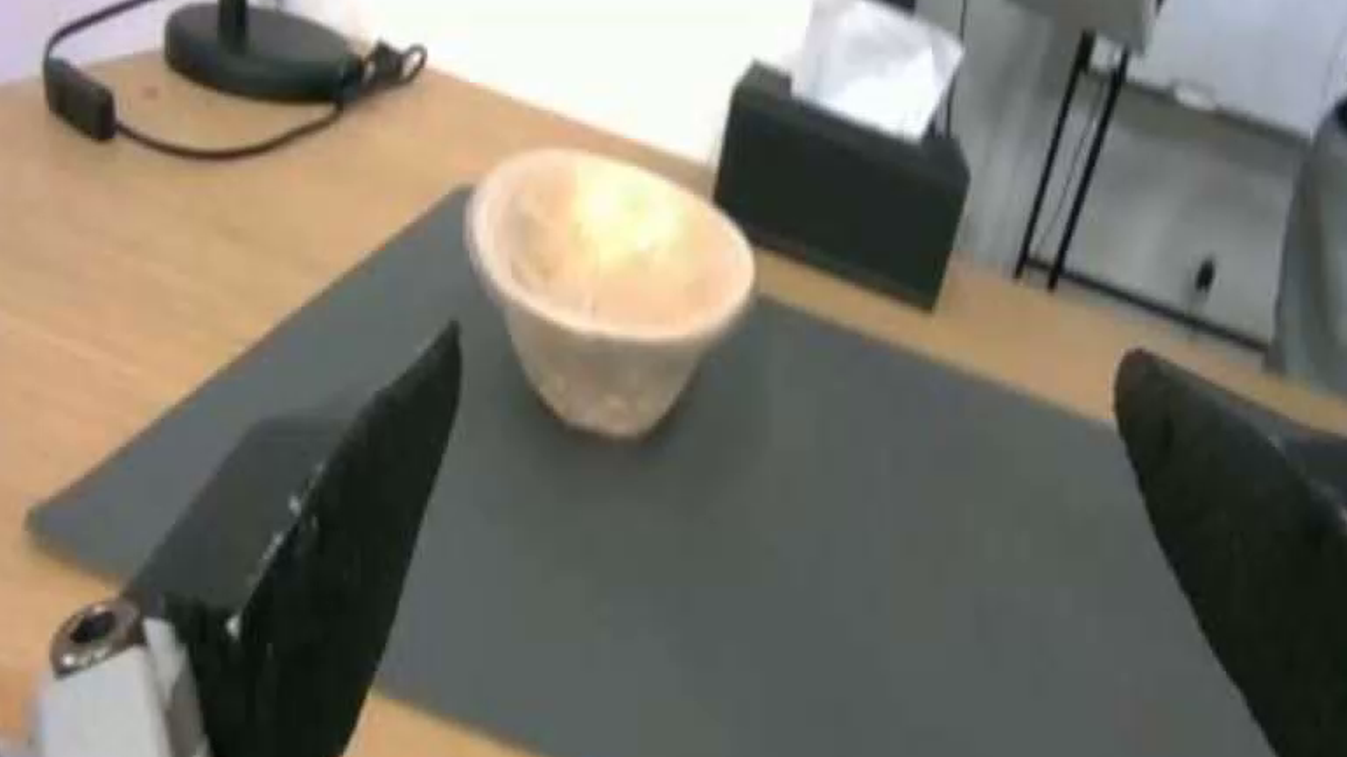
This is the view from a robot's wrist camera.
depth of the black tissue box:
0.683 m
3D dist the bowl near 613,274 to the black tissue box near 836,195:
0.243 m
